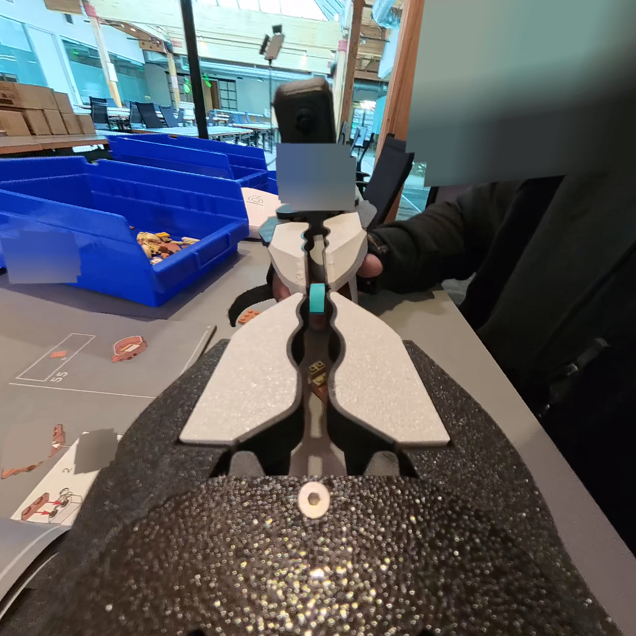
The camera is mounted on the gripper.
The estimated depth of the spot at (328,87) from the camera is 18.7 centimetres.
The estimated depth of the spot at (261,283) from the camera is 36.2 centimetres.
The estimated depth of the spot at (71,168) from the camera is 42.0 centimetres.
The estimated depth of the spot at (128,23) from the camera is 474.9 centimetres.
